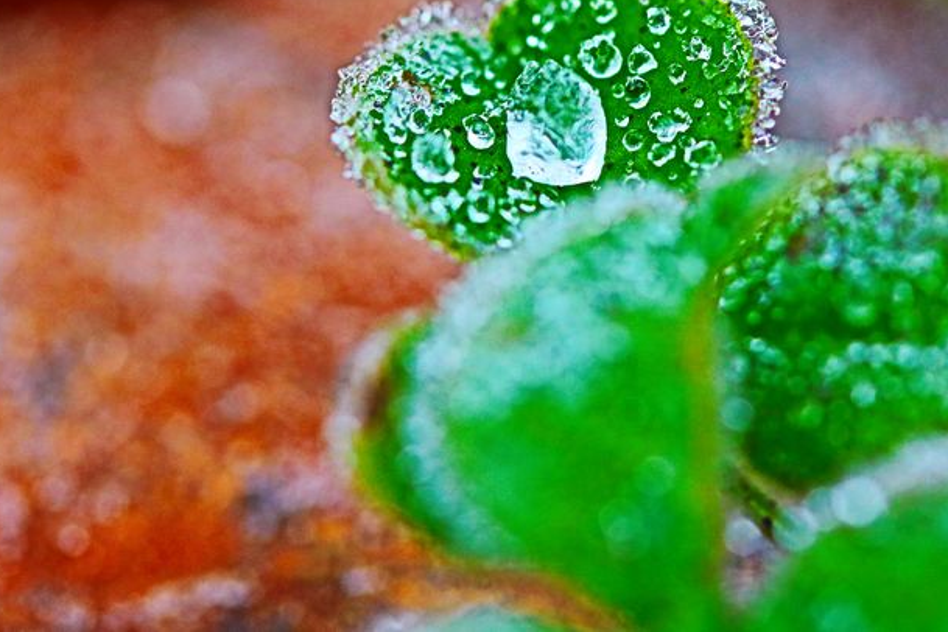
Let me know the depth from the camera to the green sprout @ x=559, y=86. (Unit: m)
I'd say 0.053 m.
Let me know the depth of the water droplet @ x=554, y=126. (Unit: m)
I'd say 0.053 m.
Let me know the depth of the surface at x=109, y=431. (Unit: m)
I'd say 0.070 m.
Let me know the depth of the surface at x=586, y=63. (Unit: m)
I'd say 0.054 m.
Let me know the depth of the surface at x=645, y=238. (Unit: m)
I'd say 0.051 m.
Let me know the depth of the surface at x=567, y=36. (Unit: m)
I'd say 0.054 m.
